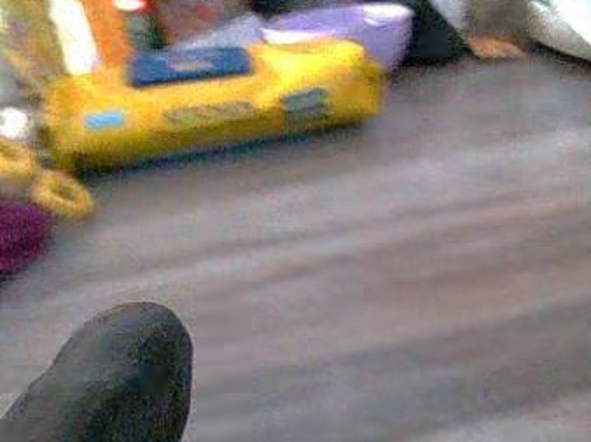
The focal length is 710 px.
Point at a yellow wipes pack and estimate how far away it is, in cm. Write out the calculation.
Pixel: (175, 100)
Endpoints: (48, 125), (379, 65)
Apparent size = √((379 - 48)² + (125 - 65)²) = 336 px
Physical size ≈ 23.2 cm
Distance = focal length × physical size / apparent size = 710 × 23.2 / 336 = 49.0 cm
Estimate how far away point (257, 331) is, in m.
0.296
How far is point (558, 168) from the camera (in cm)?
40.3
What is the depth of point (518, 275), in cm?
30.8
